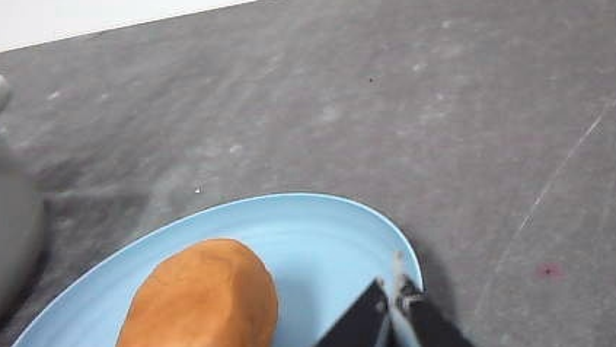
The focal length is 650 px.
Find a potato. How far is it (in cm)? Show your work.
Position in the image: (195, 327)
Opposite edges: (121, 328), (274, 328)
Size in the image = 274 - 121 = 153 px
Real size ≈ 6.2 cm
Distance from the camera = focal length · real size / size in the image = 650 · 6.2 / 153 = 26.3 cm
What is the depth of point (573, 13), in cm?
54.1
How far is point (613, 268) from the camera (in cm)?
29.6
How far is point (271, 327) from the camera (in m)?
0.29
